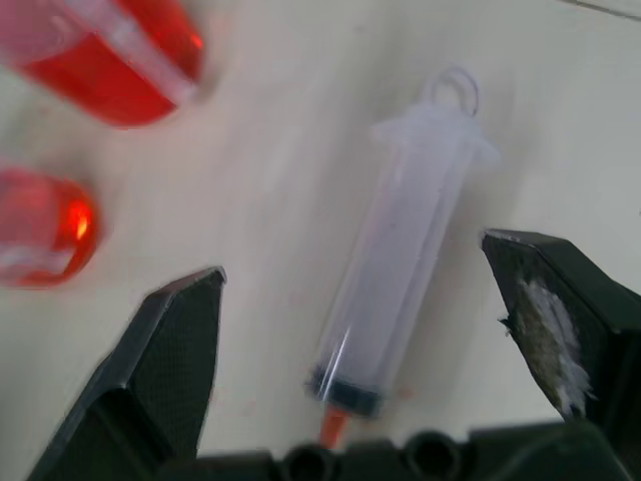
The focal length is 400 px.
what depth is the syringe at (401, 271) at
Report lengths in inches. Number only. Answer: 6.5
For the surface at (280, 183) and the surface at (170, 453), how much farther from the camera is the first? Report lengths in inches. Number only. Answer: 5.3
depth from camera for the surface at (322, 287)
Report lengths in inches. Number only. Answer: 7.2
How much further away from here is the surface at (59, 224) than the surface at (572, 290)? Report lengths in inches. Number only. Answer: 4.9
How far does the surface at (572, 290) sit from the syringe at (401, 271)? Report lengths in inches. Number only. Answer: 3.9
